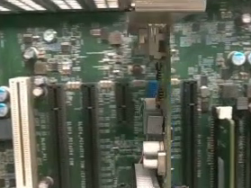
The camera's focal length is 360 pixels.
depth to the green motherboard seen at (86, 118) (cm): 22.1
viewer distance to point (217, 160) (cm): 21.9
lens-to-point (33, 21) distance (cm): 21.6
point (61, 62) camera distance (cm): 21.9
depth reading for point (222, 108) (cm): 20.4
